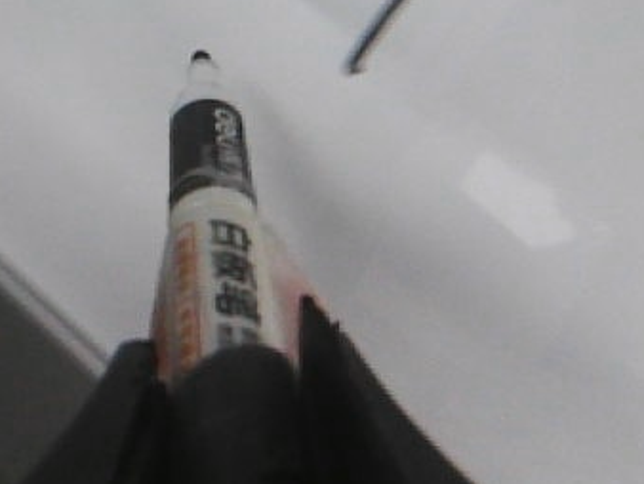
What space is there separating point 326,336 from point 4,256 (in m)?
0.309

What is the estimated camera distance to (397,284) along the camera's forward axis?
273mm

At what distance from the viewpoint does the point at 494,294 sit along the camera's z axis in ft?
0.837

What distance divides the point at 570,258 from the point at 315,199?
73 mm

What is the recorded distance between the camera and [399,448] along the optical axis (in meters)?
0.085

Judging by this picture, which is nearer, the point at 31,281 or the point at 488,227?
the point at 488,227

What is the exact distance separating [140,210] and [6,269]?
0.104 m

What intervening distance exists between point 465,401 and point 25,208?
0.609ft

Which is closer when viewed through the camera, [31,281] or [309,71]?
[309,71]

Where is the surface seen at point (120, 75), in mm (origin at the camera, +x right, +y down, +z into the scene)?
(-64, -53, 291)

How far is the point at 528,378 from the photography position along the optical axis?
0.264m

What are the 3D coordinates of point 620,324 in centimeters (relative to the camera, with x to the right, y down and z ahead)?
(7.1, 1.9, 23.9)

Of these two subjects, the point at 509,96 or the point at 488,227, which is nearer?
the point at 509,96

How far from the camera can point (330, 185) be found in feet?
0.874

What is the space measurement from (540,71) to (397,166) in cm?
4.9

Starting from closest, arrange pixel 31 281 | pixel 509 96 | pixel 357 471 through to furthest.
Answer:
pixel 357 471 < pixel 509 96 < pixel 31 281

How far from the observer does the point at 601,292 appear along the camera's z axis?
0.237 meters

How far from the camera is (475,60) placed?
0.726 ft

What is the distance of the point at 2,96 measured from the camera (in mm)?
331

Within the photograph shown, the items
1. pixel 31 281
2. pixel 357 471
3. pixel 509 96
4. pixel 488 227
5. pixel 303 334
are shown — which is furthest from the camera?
pixel 31 281

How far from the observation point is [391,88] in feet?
0.780

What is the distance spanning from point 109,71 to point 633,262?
16.4 cm

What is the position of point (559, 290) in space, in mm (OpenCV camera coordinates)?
(58, 12, 243)
